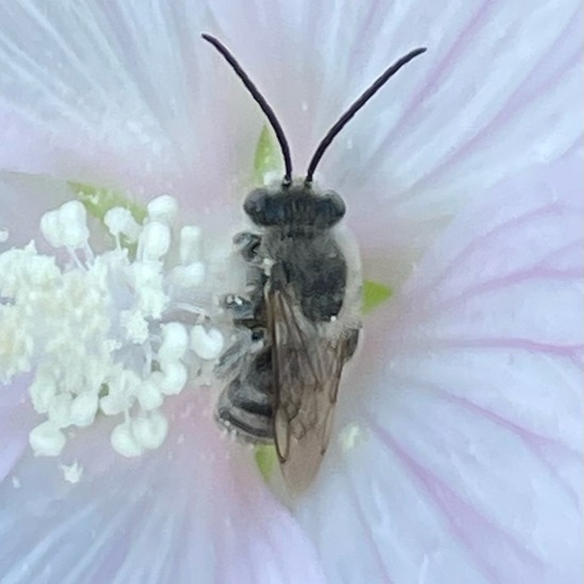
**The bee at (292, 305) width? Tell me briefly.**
The span of the bee at (292, 305) from edge to edge is 0.5 cm.

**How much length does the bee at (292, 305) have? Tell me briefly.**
Measured end to end, the bee at (292, 305) is approximately 1.7 cm.

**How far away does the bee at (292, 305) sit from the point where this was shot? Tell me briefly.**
The distance from the camera to the bee at (292, 305) is 9.7 cm.

